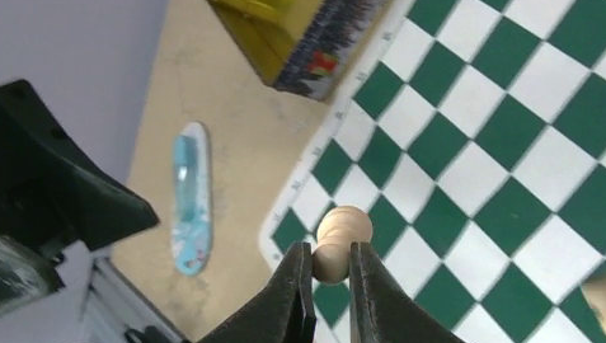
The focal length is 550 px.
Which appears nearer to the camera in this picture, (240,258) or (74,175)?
(74,175)

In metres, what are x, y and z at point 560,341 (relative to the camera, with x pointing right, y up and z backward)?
(0.142, -0.093, -0.291)

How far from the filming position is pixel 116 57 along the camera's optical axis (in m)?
0.734

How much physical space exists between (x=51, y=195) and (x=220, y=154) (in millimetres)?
290

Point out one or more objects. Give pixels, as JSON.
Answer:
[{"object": "pale tan pawn", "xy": [339, 231]}]

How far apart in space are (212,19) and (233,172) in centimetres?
19.1

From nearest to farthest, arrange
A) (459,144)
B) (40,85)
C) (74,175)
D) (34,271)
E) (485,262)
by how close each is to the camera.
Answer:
(34,271) < (74,175) < (485,262) < (459,144) < (40,85)

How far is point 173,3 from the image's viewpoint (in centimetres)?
72.2

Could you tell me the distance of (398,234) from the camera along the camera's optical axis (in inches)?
15.30

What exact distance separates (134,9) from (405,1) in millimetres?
442

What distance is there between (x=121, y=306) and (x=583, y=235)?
22.72 inches

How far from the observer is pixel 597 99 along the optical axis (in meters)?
0.295

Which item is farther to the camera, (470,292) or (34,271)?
(470,292)

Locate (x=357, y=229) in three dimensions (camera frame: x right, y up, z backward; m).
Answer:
(0.016, -0.017, -0.160)

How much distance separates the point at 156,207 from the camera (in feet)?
2.238

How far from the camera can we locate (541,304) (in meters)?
0.302

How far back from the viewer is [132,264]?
712 millimetres

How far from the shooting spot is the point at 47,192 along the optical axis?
1.035 feet
